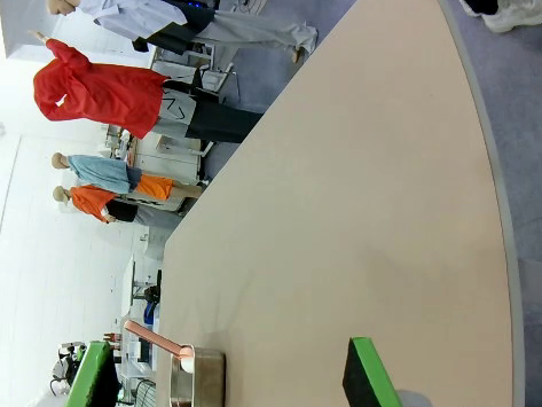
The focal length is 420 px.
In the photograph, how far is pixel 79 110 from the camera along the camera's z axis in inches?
93.15

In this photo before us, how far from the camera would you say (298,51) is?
104.75 inches

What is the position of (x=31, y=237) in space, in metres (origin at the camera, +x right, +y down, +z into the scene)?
(-2.885, 0.373, 4.433)

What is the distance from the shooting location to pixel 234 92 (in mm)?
4098

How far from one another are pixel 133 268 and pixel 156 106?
8.922 feet

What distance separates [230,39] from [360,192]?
2.334m

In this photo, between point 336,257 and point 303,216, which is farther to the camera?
point 303,216

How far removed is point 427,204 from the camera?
0.987 ft

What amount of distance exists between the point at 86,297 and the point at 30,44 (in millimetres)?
3108

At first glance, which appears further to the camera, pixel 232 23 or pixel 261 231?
pixel 232 23

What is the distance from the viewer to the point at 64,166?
3.969 m

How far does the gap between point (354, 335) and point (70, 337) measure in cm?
487.1

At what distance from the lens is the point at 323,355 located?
39.2cm

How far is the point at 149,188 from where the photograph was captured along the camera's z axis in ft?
13.988

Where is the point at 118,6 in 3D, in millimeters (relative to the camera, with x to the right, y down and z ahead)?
(-858, -1166, 2123)

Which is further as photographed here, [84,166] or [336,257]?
[84,166]

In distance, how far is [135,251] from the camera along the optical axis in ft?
16.660

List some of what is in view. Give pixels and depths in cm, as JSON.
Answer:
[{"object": "pan", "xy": [199, 381], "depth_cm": 59.9}, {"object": "table", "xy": [354, 185], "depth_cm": 39.9}]
